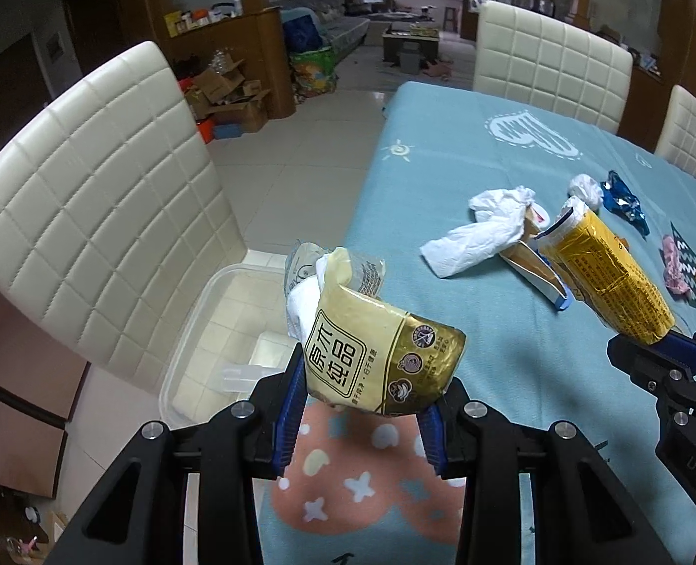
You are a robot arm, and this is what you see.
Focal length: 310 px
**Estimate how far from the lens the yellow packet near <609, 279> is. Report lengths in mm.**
101 mm

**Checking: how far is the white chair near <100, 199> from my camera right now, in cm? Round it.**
30 cm

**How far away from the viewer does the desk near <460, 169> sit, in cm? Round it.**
32 cm

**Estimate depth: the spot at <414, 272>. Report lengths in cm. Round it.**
24 cm

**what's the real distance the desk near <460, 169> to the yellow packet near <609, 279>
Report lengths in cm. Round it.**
25 cm

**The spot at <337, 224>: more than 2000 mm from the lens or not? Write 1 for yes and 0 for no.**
0

